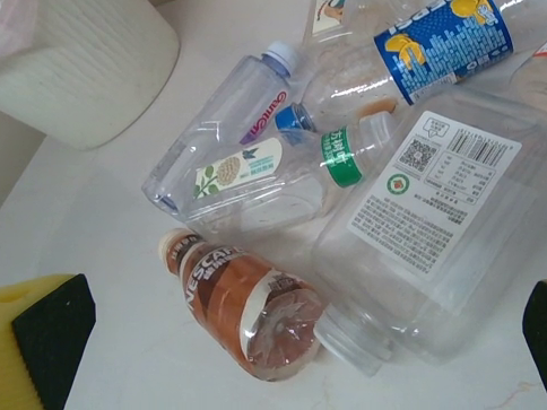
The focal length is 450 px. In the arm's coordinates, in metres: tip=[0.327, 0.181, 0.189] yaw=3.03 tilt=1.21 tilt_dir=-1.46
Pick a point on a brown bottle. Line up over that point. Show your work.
Brown bottle: pixel (242, 304)
Going straight down, the gripper lands: below the picture
Gap right in the picture ≈ -0.106 m
Gap up in the picture ≈ 0.050 m
Picture right, in the arm's axes = (cos(yaw), sin(yaw)) = (cos(3.03), sin(3.03)) = (-0.994, 0.111)
Picture up, in the arm's axes = (-sin(yaw), cos(yaw)) = (-0.111, -0.994)
Move = gap right × picture right + gap up × picture up = -0.106 × (-0.994, 0.111) + 0.050 × (-0.111, -0.994) = (0.100, -0.061) m
New position = tip + move = (0.327, 0.181) + (0.100, -0.061) = (0.427, 0.120) m
Length of the move = √(0.100² + (-0.061)²) = 0.117 m
Lined up before the move (within 0.02 m)? 0.117 ≥ 0.02, so no
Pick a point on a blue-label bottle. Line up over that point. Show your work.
Blue-label bottle: pixel (445, 44)
Going straight down, the gripper lands: below the picture
Gap right in the picture ≈ 0.032 m
Gap up in the picture ≈ 0.196 m
Picture right, in the arm's axes = (cos(yaw), sin(yaw)) = (cos(3.03), sin(3.03)) = (-0.994, 0.111)
Picture up, in the arm's axes = (-sin(yaw), cos(yaw)) = (-0.111, -0.994)
Move = gap right × picture right + gap up × picture up = 0.032 × (-0.994, 0.111) + 0.196 × (-0.111, -0.994) = (-0.054, -0.191) m
New position = tip + move = (0.327, 0.181) + (-0.054, -0.191) = (0.273, -0.010) m
Length of the move = √((-0.054)² + (-0.191)²) = 0.198 m
Lined up before the move (within 0.02 m)? 0.198 ≥ 0.02, so no
